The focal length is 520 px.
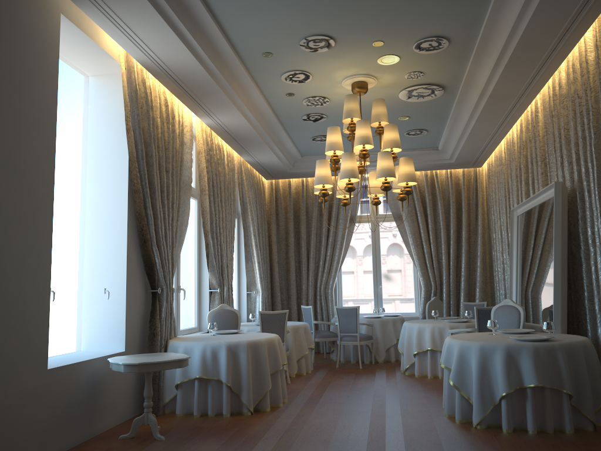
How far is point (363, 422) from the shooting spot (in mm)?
5489

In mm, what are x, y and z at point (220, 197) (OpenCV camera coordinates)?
(-1373, -488, 8921)

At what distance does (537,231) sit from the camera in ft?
23.6

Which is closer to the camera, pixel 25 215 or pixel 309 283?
pixel 25 215

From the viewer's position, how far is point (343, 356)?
9994 millimetres

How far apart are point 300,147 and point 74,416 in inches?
276

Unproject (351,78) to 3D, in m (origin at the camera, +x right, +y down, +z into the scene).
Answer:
(0.71, -2.02, 7.18)

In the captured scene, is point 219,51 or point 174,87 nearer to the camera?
point 219,51

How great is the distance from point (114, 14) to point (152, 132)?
1670 mm

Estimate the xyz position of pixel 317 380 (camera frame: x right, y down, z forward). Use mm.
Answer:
(272, 2431, 8181)

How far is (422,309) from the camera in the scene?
11378mm

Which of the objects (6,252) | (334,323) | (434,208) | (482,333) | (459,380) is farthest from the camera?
(434,208)

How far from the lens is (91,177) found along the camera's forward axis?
6.19m

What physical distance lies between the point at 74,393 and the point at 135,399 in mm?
1250

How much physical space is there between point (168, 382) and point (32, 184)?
2894 mm

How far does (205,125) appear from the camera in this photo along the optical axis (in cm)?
860

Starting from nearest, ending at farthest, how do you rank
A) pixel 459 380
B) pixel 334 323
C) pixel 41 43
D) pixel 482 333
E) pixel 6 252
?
1. pixel 6 252
2. pixel 41 43
3. pixel 459 380
4. pixel 482 333
5. pixel 334 323

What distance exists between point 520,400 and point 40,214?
15.7 feet

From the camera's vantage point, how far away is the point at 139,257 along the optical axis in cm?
632

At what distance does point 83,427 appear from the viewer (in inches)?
197

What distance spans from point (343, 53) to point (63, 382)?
15.8ft

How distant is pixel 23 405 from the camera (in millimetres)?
4209
